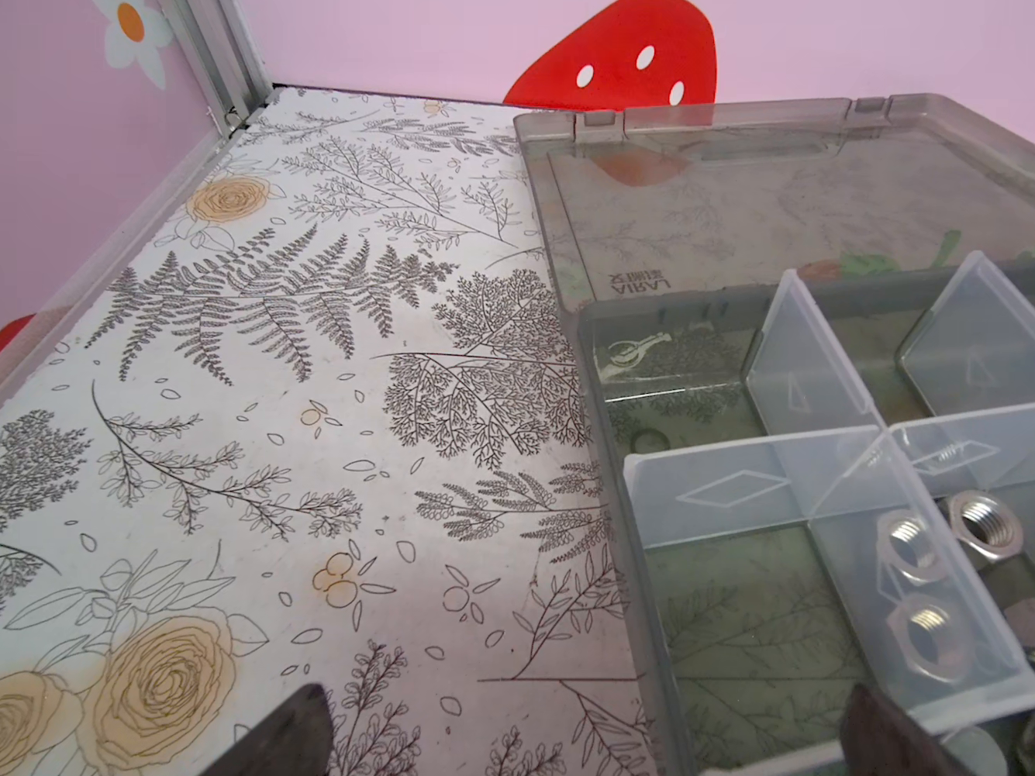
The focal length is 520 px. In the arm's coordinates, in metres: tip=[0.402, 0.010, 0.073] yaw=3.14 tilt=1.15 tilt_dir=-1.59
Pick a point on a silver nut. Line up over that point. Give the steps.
Silver nut: pixel (981, 521)
Going straight down, the gripper lands at: (591, 754)
Error right in the image ~ 0.130 m
Error up in the image ~ 0.060 m
Image right, in the arm's axes = (cos(yaw), sin(yaw)) = (cos(3.14), sin(3.14)) = (-1.000, 0.002)
Image up, in the arm's axes = (-sin(yaw), cos(yaw)) = (-0.002, -1.000)
Move = error right * image right + error up * image up = 0.130 * (-1.000, 0.002) + 0.060 * (-0.002, -1.000) = (-0.130, -0.060) m
Goal = tip + move = (0.402, 0.010) + (-0.130, -0.060) = (0.272, -0.050) m
Distance to move = sqrt((-0.130)**2 + (-0.060)**2) = 0.143 m
Already lined up (within 0.02 m)? 0.143 >= 0.02, so no
